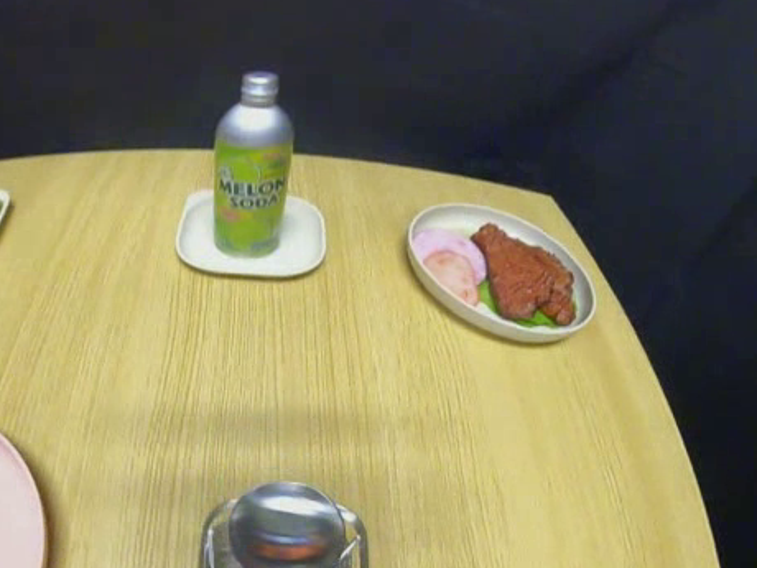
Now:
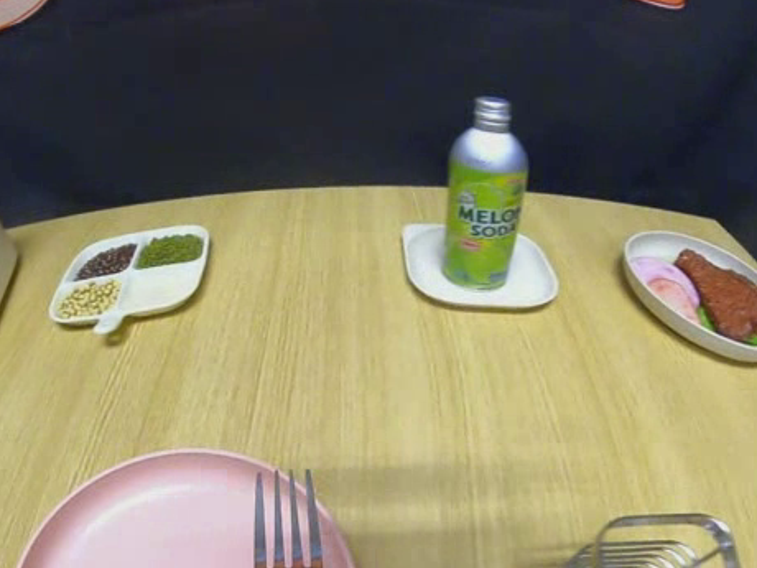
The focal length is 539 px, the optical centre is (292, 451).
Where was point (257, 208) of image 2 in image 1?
[66, 172]
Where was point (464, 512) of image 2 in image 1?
[166, 476]
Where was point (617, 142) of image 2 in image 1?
[458, 116]
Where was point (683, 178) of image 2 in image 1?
[531, 153]
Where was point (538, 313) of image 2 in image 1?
[297, 283]
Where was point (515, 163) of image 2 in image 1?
[277, 138]
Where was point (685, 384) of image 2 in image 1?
[441, 361]
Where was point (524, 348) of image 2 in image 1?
[271, 317]
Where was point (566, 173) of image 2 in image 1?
[399, 143]
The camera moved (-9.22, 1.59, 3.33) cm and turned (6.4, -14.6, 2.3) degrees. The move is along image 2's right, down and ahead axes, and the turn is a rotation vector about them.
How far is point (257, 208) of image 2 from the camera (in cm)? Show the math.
Match in image 1: (66, 172)
Lens distortion: too large to triangulate
Estimated depth ~ 55.0 cm
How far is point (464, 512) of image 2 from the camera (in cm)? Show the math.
Match in image 1: (166, 476)
Lens distortion: too large to triangulate
Estimated depth ~ 30.2 cm
